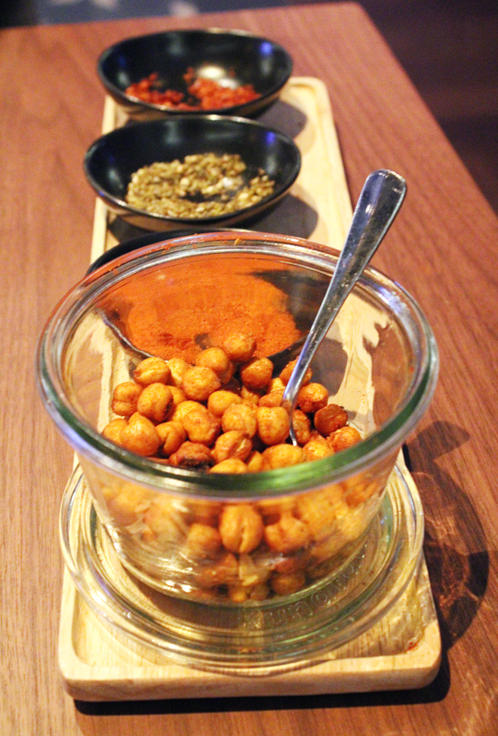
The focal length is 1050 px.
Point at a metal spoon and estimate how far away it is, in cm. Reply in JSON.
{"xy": [349, 266], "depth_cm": 31.8}
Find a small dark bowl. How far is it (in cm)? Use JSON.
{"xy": [183, 143], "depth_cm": 50.4}
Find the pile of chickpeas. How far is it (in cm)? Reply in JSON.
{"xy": [234, 441], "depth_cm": 30.2}
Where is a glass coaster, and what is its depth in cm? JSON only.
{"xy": [250, 623], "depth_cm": 29.8}
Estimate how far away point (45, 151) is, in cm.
53.7
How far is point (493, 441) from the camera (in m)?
0.367
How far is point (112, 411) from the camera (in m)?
0.334
